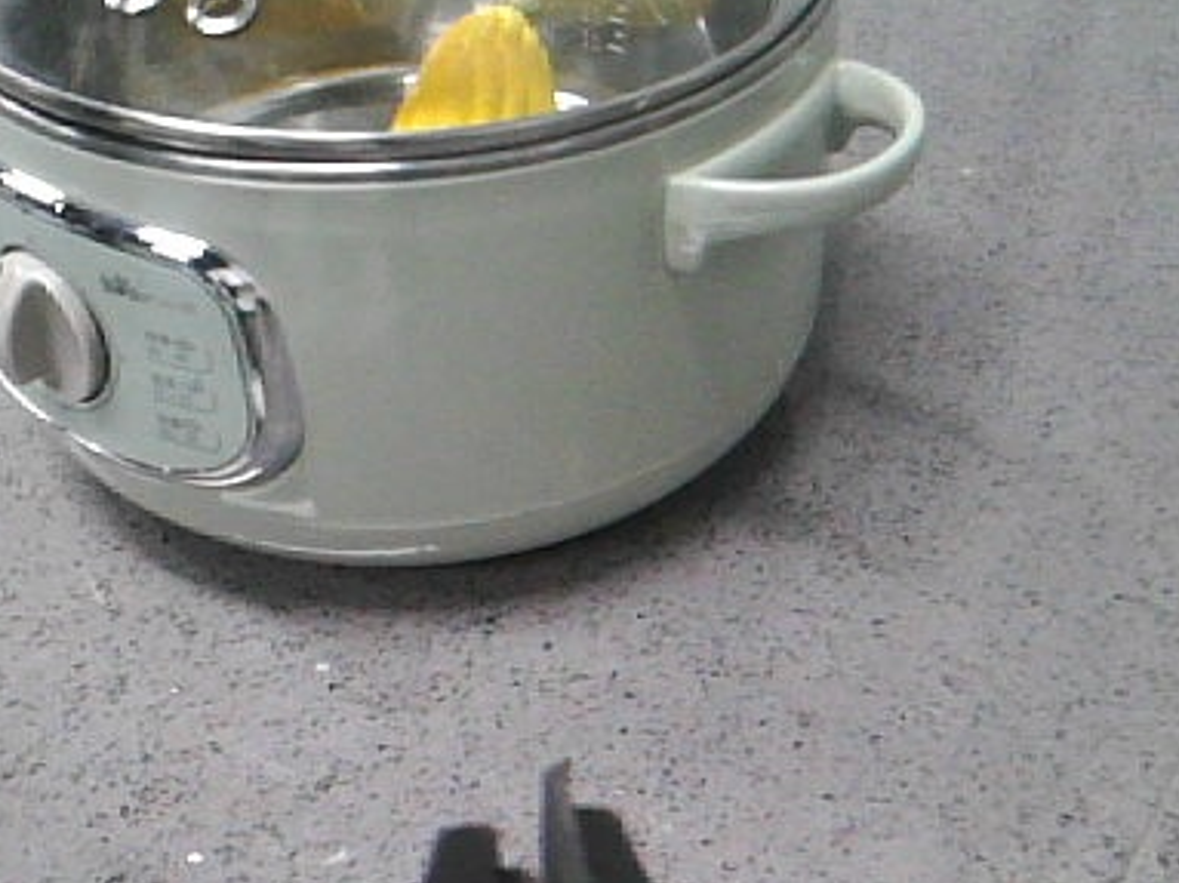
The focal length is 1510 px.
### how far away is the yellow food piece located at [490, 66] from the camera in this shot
45.4 centimeters.

